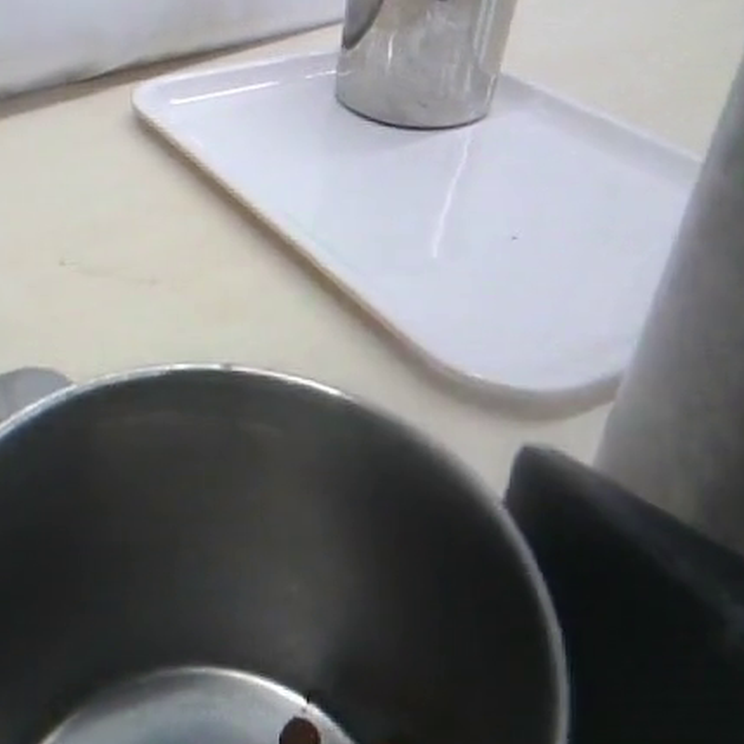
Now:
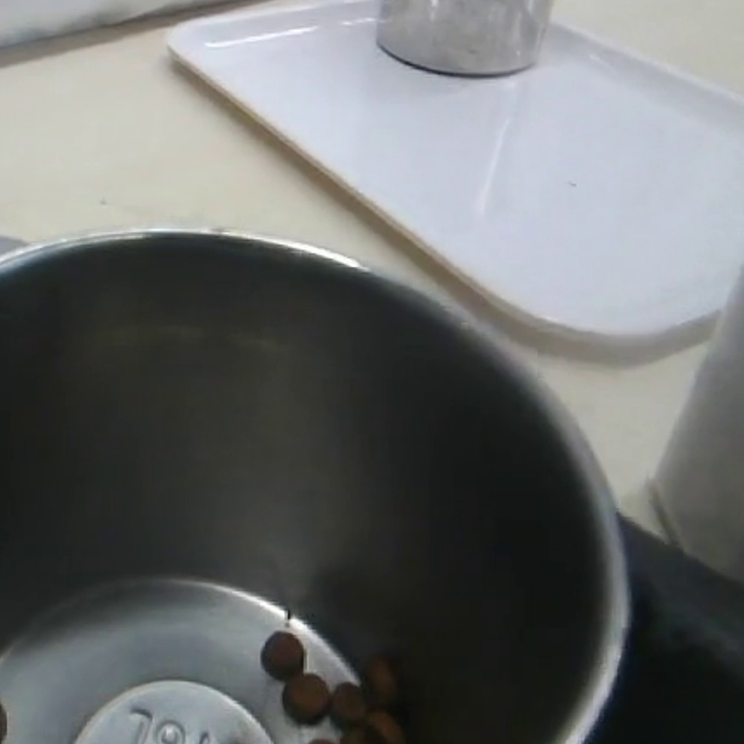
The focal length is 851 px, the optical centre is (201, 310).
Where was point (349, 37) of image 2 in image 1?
[309, 90]
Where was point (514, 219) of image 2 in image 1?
[459, 276]
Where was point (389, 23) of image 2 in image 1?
[347, 76]
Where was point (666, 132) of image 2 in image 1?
[609, 184]
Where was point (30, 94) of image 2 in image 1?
out of view
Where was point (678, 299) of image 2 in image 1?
[612, 354]
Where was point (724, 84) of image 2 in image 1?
[667, 133]
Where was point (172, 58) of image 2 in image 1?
[137, 115]
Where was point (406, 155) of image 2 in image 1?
[359, 212]
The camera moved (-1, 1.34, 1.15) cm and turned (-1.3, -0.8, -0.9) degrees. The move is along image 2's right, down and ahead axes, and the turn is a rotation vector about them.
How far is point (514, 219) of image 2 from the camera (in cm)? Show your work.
Match in image 1: (459, 276)
Lens distortion: small
Corrected for the turn = (459, 276) rotated by (1.3, 0.8, 0.9) degrees = (473, 261)
Disparity in y = 261 - 219 = 42 px
Pixels from centre = 261 - 310 = -49 px
Depth = (focal length * move down - pixels from centre * move ahead) / disparity = (851 * 1.34 - (-49) * 1.15) / 42 = (1140.34 - (-56.35)) / 42 = 1196.69 / 42 = 28.5 cm
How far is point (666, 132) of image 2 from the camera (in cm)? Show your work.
Match in image 1: (609, 184)
Lens distortion: small
Corrected for the turn = (609, 184) rotated by (1.3, 0.8, 0.9) degrees = (627, 170)
Disparity in x = 627 - 666 = -39 px
Pixels from centre = 627 - 201 = 426 px
Depth = (focal length * move right - pixels from centre * move ahead) / disparity = (851 * (-1) - 426 * 1.15) / (-39) = (-851 - 489.9) / (-39) = -1340.9 / (-39) = 34.4 cm
